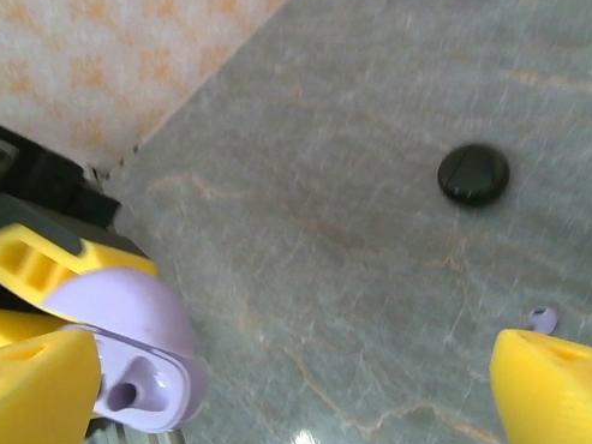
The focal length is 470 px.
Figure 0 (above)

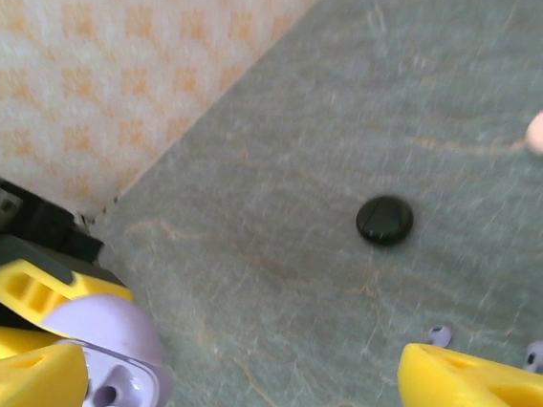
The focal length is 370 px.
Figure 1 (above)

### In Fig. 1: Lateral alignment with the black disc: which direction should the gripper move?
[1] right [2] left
[1] right

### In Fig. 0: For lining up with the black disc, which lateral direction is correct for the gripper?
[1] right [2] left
[1] right

